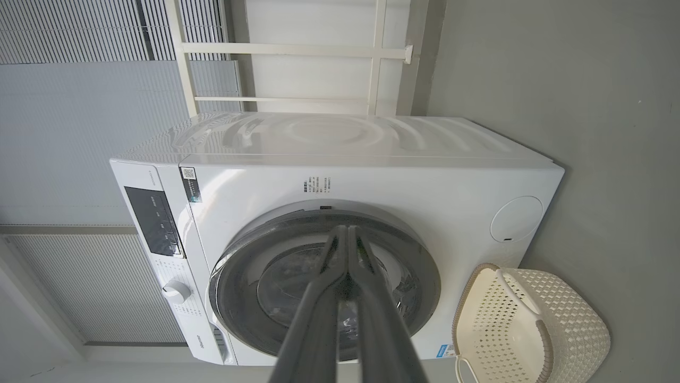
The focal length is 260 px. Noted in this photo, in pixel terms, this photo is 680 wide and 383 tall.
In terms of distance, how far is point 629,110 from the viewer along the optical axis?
1.070 feet

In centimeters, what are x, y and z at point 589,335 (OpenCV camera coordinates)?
(33.9, 19.5, 33.9)

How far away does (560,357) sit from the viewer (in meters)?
0.324

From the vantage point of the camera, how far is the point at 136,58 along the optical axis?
36.84 inches

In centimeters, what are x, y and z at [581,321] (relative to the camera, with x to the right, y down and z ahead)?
(32.9, 17.7, 34.3)

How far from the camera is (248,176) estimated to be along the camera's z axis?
392 millimetres

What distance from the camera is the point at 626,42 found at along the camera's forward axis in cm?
32.5

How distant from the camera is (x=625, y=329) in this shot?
33.7 centimetres

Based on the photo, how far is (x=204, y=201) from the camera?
40.6 centimetres

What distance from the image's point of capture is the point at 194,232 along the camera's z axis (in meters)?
0.428

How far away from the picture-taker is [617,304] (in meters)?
0.346

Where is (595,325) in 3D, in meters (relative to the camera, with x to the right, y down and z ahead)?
(0.353, 0.185, 0.345)
